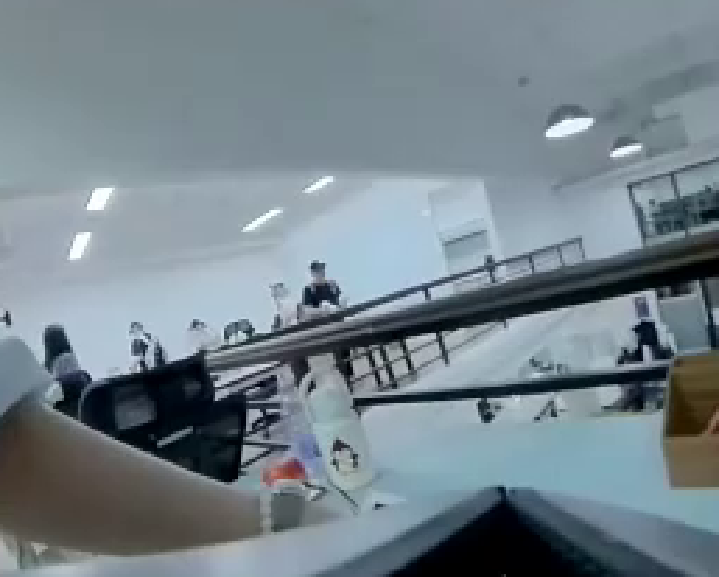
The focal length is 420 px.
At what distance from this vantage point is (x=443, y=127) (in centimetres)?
446.2

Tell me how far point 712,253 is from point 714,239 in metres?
0.026

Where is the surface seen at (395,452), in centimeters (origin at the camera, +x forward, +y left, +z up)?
(89.3, -6.6, -35.4)

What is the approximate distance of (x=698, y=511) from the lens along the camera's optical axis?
1.068 feet

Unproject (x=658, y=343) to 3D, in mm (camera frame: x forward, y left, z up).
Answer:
(6478, -5503, -1100)

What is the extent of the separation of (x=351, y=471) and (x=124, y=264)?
20.757ft

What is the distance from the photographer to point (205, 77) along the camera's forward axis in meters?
2.989

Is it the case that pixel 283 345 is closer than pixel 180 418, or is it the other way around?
pixel 180 418

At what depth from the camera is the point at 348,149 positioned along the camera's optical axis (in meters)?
3.817

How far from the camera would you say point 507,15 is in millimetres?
3446

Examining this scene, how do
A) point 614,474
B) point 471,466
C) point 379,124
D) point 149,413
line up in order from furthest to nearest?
1. point 379,124
2. point 149,413
3. point 471,466
4. point 614,474

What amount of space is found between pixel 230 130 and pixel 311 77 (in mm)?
861

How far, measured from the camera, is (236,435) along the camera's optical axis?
3.917ft

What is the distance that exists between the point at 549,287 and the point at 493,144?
4.867 m

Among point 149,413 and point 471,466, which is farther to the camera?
point 149,413

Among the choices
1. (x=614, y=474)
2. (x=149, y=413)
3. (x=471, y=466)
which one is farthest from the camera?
(x=149, y=413)

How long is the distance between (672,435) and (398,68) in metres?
4.290

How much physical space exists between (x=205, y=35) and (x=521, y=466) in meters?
3.435

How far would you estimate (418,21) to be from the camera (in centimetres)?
351.0

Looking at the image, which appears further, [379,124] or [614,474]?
[379,124]

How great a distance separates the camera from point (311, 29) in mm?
3374

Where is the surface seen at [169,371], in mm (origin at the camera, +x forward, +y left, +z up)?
(1006, 447, -187)

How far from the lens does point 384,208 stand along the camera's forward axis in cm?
629.1
